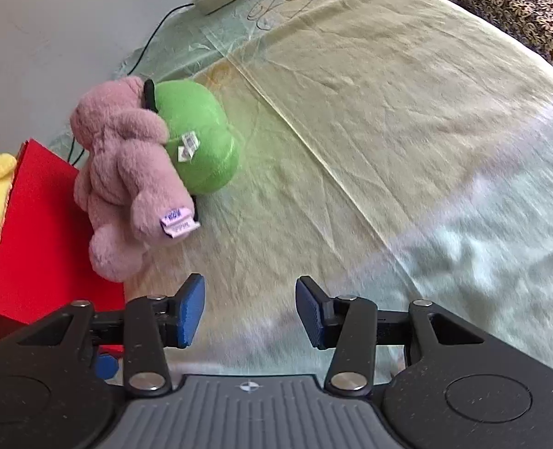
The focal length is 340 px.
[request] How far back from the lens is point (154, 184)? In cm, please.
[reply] ~19.9 centimeters
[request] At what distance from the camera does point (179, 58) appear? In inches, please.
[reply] ~17.6 inches
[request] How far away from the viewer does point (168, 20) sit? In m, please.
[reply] ~0.548 meters
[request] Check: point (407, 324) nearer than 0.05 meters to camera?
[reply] nope
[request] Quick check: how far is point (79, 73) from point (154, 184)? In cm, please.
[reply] ~58.4 centimeters
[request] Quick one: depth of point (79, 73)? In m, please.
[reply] ~0.582 meters
